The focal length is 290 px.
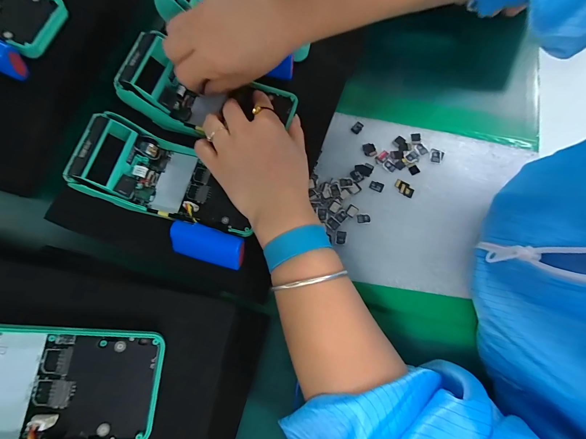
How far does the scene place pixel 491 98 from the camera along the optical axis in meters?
0.368

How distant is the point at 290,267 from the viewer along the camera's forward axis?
219 mm

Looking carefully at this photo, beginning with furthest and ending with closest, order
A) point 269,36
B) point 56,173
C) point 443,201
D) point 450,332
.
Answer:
point 56,173 → point 443,201 → point 450,332 → point 269,36

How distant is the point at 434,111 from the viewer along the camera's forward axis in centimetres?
35.8

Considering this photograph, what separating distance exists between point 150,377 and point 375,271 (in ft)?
0.714

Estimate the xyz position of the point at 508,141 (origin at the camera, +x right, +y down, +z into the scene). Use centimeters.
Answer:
(25.2, -9.1, 33.5)

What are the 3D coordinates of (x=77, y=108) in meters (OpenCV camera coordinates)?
(-0.278, -0.143, 0.371)

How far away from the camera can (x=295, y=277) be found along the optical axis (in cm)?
21.4

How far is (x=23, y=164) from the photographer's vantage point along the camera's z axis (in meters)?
0.333

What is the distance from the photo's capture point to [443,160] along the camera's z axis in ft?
1.078

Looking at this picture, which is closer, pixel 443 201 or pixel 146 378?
pixel 146 378

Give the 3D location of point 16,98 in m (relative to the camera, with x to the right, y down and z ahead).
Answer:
(-0.316, -0.139, 0.328)

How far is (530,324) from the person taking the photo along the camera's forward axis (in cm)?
18.1

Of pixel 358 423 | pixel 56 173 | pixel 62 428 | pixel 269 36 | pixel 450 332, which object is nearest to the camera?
pixel 358 423

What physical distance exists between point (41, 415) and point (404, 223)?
0.336 metres

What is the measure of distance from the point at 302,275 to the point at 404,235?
149 mm

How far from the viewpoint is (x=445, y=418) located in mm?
155

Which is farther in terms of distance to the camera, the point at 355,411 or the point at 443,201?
the point at 443,201

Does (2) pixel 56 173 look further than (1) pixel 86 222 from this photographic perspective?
Yes

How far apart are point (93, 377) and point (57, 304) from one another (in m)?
0.063

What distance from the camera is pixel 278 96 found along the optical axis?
31.7 cm

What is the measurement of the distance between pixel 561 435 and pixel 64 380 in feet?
1.048

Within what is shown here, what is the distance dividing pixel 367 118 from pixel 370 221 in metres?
0.131
